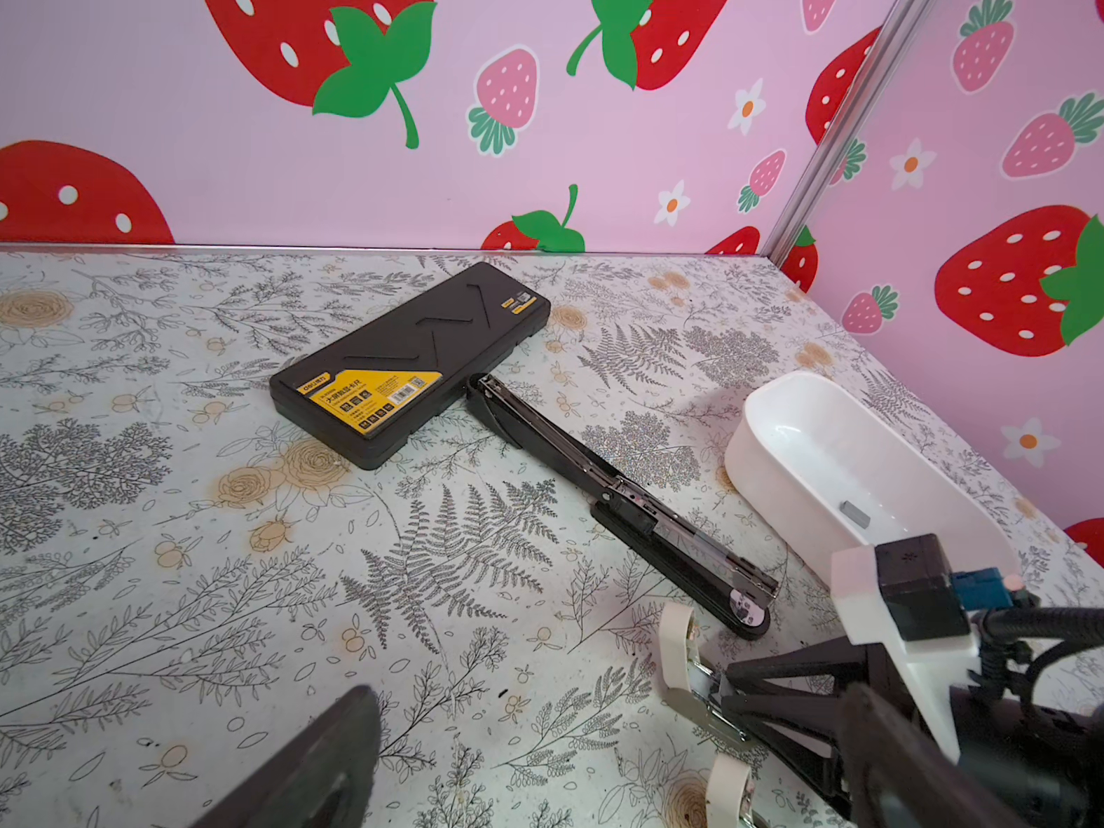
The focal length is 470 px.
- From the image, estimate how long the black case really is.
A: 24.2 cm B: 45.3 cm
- A
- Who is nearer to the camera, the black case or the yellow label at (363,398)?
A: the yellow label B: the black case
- A
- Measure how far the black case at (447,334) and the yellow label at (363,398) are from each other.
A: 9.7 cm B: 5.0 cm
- A
